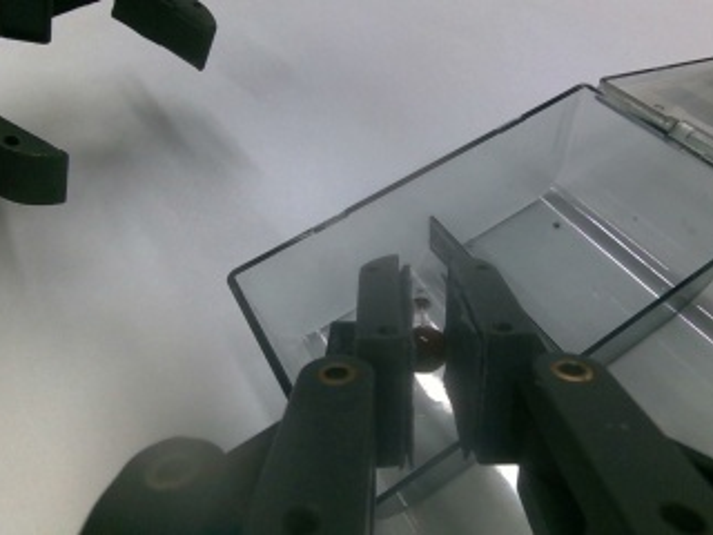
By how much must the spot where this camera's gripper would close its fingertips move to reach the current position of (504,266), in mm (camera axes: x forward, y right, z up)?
(51, 36, 7)

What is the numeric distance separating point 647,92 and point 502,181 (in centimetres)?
10.1

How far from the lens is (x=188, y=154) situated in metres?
0.227

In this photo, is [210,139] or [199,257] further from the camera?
[210,139]

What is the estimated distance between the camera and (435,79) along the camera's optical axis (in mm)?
229

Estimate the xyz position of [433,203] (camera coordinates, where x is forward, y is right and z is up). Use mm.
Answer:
(144, 23, 19)

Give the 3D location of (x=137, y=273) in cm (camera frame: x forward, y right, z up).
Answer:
(19.0, -8.4, -0.2)

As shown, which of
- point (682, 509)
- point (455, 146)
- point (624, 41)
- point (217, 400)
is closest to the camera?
point (682, 509)

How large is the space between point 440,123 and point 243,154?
88 mm

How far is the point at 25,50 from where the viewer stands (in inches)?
12.35

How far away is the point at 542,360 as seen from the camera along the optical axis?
0.070 m

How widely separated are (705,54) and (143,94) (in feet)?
0.906

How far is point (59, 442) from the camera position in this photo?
0.506 ft

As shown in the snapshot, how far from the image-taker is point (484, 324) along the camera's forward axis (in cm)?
7.5

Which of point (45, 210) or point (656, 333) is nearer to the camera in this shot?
point (656, 333)

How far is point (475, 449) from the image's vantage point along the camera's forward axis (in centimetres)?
7.8

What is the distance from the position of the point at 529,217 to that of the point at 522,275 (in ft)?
0.084

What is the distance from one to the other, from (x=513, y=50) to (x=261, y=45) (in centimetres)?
13.7

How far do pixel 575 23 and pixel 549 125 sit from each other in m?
0.133

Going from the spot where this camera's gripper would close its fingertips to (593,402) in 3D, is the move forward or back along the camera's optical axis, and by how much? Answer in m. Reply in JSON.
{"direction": "back", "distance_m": 0.051}

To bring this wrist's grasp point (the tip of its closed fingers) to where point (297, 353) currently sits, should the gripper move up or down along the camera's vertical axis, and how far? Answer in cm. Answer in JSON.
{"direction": "down", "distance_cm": 2.1}

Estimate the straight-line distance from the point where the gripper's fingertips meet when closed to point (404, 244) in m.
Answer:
0.042

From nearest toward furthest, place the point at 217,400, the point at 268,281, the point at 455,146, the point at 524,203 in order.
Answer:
the point at 268,281 < the point at 217,400 < the point at 524,203 < the point at 455,146

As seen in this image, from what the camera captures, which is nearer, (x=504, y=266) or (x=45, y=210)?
(x=504, y=266)

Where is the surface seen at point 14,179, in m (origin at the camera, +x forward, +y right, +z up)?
(0.131, -0.090, 0.023)

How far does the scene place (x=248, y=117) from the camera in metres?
0.236

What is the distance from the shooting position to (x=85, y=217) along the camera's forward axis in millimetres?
213
